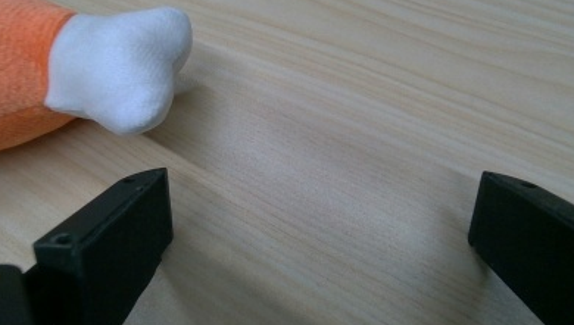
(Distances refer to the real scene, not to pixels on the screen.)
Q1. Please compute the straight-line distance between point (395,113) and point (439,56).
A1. 0.037 metres

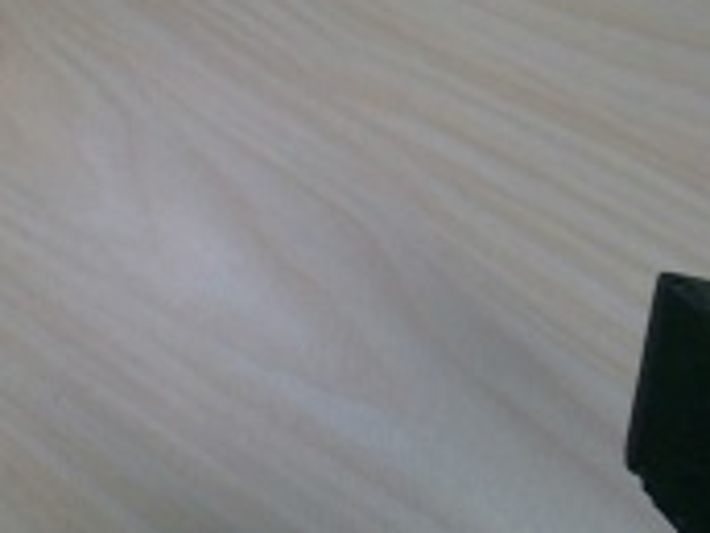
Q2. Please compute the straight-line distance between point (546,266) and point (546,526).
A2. 0.053 metres

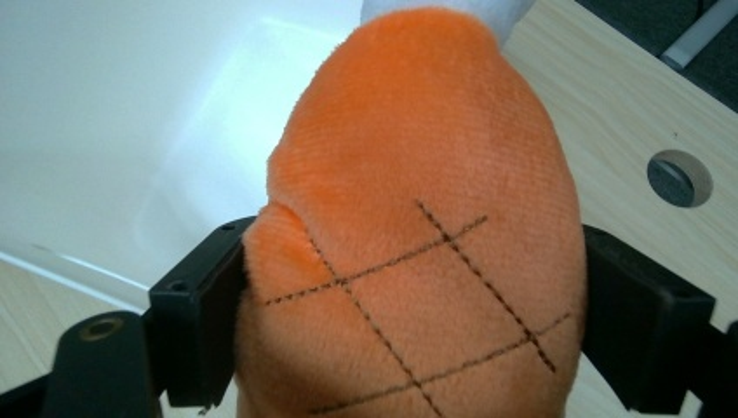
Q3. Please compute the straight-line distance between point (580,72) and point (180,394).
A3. 0.374 metres

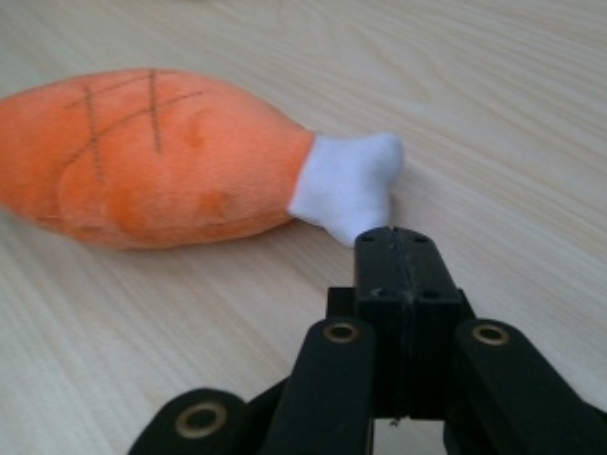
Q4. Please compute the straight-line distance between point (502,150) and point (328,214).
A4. 0.092 metres

